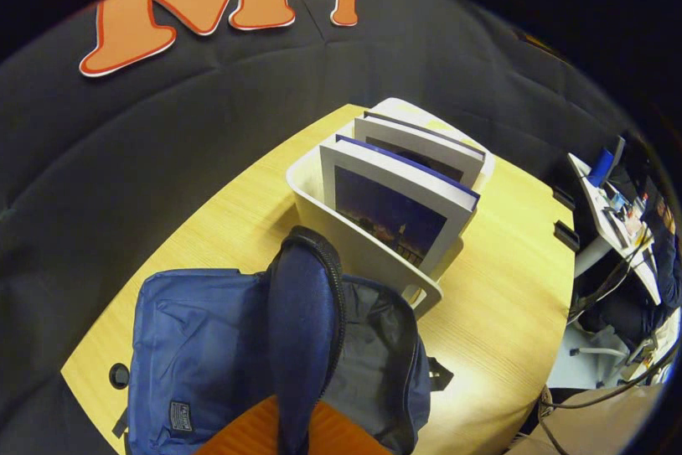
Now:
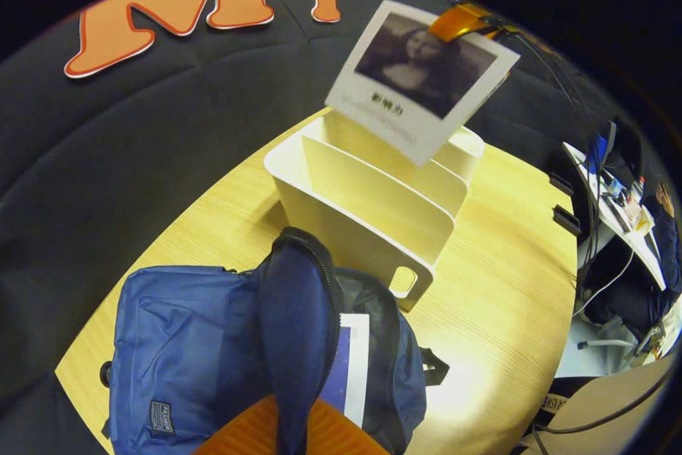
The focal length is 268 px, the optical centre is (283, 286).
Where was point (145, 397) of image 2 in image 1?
[164, 398]
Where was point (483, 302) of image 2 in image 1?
[482, 312]
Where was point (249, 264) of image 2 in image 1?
[259, 267]
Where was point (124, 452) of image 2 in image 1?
[143, 452]
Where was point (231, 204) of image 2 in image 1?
[243, 208]
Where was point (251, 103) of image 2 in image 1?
[265, 108]
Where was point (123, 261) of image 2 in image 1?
[132, 265]
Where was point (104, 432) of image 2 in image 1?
[115, 432]
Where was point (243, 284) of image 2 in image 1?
[256, 284]
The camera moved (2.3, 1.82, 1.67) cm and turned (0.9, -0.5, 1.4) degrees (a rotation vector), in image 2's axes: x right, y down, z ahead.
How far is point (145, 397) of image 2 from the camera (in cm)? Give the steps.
In image 1: (164, 398)
Lens distortion: too large to triangulate
Depth by eye ≈ 28.4 cm
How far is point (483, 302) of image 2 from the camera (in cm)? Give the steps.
In image 1: (482, 312)
Lens distortion: too large to triangulate
Depth by eye ≈ 36.4 cm
